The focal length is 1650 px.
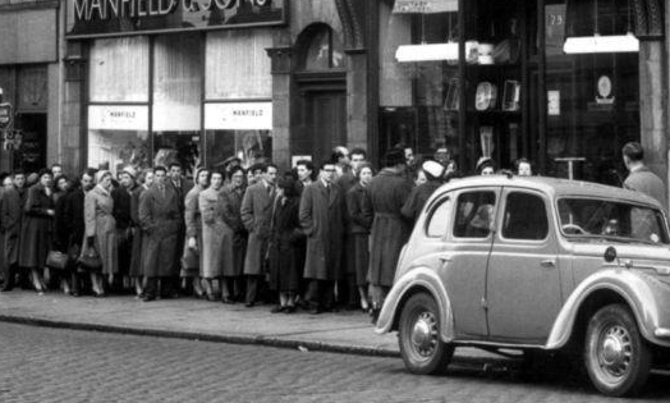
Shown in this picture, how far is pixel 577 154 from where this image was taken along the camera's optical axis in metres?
22.5

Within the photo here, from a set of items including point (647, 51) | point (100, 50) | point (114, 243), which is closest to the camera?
point (647, 51)

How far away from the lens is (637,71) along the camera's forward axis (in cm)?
2164

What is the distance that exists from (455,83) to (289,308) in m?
4.43

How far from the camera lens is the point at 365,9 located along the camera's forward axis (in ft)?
83.2

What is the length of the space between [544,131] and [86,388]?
1025 cm

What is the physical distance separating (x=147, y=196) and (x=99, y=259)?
180 cm

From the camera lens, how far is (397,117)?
82.2ft

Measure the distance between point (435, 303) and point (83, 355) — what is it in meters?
4.19

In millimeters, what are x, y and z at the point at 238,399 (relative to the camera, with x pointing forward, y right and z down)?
(13429, -782, 1605)

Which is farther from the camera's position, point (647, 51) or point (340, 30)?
point (340, 30)

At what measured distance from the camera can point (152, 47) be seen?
29.6 meters

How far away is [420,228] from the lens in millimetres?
15874

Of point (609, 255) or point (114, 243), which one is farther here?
point (114, 243)

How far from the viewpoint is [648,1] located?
69.2ft

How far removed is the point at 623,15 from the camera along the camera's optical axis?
71.8 feet

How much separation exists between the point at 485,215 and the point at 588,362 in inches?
76.0

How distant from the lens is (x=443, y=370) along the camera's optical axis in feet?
50.3

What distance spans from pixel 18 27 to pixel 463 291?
1916 centimetres

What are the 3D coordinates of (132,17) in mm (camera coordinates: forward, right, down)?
(29476, -3635, -3301)

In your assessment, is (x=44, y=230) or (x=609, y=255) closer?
(x=609, y=255)

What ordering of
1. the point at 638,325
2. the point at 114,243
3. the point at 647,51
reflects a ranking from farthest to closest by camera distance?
the point at 114,243 → the point at 647,51 → the point at 638,325

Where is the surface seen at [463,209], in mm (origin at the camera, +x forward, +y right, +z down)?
(15309, 1194, 71)
